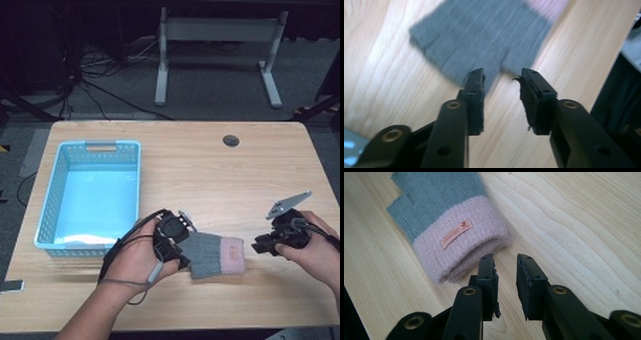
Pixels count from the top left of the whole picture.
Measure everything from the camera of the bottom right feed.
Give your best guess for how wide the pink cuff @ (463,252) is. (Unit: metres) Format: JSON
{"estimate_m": 0.079}

